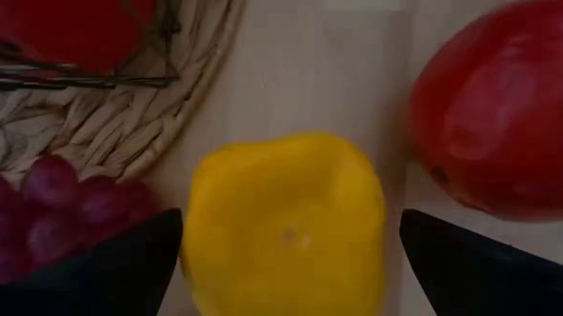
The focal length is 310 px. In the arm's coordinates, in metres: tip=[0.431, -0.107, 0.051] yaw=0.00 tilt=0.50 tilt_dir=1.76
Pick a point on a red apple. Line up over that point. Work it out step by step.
Red apple: pixel (496, 112)
Spot straight below the gripper: (298, 225)
Gap right in the image ≈ 0.063 m
Gap up in the image ≈ 0.036 m
Image right, in the arm's axes = (cos(yaw), sin(yaw)) = (cos(0.00), sin(0.00)) = (1.000, 0.000)
Image up, in the arm's axes = (-sin(yaw), cos(yaw)) = (0.000, 1.000)
Move = gap right × image right + gap up × image up = 0.063 × (1.000, 0.000) + 0.036 × (0.000, 1.000) = (0.063, 0.036) m
Target = tip + move = (0.431, -0.107) + (0.063, 0.036) = (0.494, -0.071) m
Length of the move = √(0.063² + 0.036²) = 0.073 m
Lined up already (within 0.02 m)? 0.073 ≥ 0.02, so no
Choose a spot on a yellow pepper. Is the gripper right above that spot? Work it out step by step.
Yellow pepper: pixel (287, 231)
Spot straight below the gripper: (298, 225)
Gap right in the image ≈ -0.004 m
Gap up in the image ≈ -0.002 m
Image right, in the arm's axes = (cos(yaw), sin(yaw)) = (cos(0.00), sin(0.00)) = (1.000, 0.000)
Image up, in the arm's axes = (-sin(yaw), cos(yaw)) = (0.000, 1.000)
Move = gap right × image right + gap up × image up = -0.004 × (1.000, 0.000) + (-0.002) × (0.000, 1.000) = (-0.004, -0.002) m
Target = tip + move = (0.431, -0.107) + (-0.004, -0.002) = (0.427, -0.109) m
Length of the move = √((-0.004)² + (-0.002)²) = 0.004 m
Lined up (within 0.02 m)? 0.004 < 0.02, so yes
